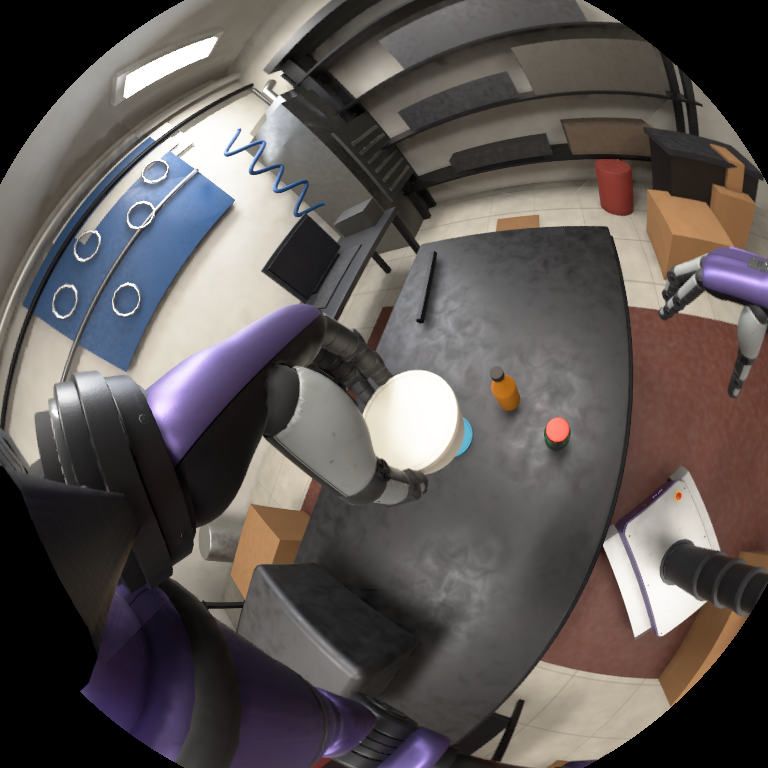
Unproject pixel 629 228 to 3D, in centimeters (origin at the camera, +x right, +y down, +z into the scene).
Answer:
(208.4, -132.0, 121.2)

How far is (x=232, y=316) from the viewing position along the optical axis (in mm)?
2298

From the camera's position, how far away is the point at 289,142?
1.682 m

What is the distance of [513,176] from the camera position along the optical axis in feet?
6.899

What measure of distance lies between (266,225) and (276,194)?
0.458 meters

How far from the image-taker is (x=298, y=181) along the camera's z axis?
6.599 ft

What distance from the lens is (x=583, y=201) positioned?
5.163 ft

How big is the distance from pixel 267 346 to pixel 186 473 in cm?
7.6

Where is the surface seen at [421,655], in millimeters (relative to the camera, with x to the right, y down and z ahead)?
(110, 796, 460)

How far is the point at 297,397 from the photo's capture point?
0.124 meters

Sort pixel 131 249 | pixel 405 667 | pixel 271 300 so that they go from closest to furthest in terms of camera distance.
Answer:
pixel 405 667 < pixel 131 249 < pixel 271 300

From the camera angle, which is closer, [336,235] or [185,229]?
[185,229]

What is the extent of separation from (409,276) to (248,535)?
2042mm

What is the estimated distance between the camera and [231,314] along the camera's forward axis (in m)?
2.286

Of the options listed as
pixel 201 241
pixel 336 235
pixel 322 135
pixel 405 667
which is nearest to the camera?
pixel 405 667

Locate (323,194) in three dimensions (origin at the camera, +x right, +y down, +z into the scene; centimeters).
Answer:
(-68.4, -214.1, 235.2)

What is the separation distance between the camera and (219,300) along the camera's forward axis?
7.090ft

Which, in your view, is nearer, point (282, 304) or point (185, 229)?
point (185, 229)

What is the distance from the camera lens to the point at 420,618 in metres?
0.531

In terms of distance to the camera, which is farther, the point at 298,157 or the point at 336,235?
the point at 336,235

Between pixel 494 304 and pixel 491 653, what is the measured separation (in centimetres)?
109.4

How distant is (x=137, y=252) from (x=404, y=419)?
2.735m

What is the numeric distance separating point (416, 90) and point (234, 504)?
5.025 metres
